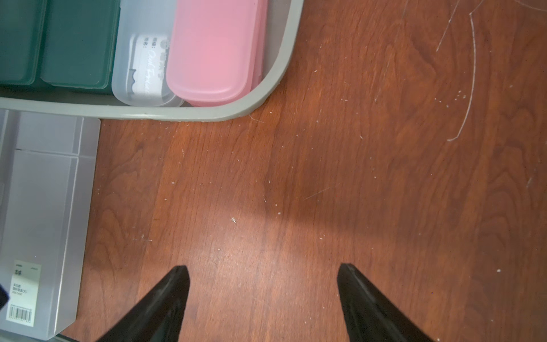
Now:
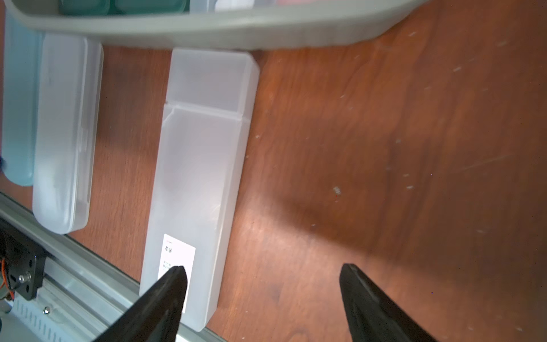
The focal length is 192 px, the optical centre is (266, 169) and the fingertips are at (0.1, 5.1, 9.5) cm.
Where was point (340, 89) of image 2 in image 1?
[231, 146]
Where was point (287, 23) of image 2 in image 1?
[171, 118]
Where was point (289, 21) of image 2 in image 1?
[172, 117]
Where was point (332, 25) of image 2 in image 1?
[202, 118]
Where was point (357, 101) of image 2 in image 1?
[242, 154]
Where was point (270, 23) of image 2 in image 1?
[160, 117]
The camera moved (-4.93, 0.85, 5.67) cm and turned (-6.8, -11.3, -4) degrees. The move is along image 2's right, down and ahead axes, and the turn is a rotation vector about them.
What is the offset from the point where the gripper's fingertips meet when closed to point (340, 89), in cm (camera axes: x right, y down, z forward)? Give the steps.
Match in image 1: (231, 146)
Lens distortion: small
Corrected for the turn = (231, 146) rotated by (6.8, 11.3, 4) degrees = (271, 122)
Parallax in x = 271 - 340 = -69 px
Pixels from centre = 271 - 266 = 5 px
Depth = (focal length * move right - pixels from centre * move ahead) / parallax = (192 * (-4.93) - 5 * 5.67) / (-69) = (-946.56 - 28.35) / (-69) = -974.91 / (-69) = 14.1 cm
Right of the camera: about 5.5 cm
Down from the camera: about -5.4 cm
From the fingertips = (right, down, depth) - fingertips = (5.5, -5.4, 14.1) - (0.1, 5.1, 9.5) = (5.4, -10.5, 4.6) cm
Between the fingers? no
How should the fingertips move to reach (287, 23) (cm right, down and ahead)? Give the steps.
Match in image 1: (171, 118)
Lens distortion: small
Corrected for the turn = (171, 118) rotated by (6.8, 11.3, 4) degrees = (216, 92)
Parallax in x = 216 - 287 = -71 px
Pixels from centre = 216 - 266 = -50 px
Depth = (focal length * move right - pixels from centre * move ahead) / parallax = (192 * (-4.93) - (-50) * 5.67) / (-71) = (-946.56 - (-283.5)) / (-71) = -663.06 / (-71) = 9.3 cm
Right of the camera: about 1.0 cm
Down from the camera: about -6.6 cm
From the fingertips = (right, down, depth) - fingertips = (1.0, -6.6, 9.3) - (0.1, 5.1, 9.5) = (0.9, -11.7, -0.2) cm
Between the fingers? no
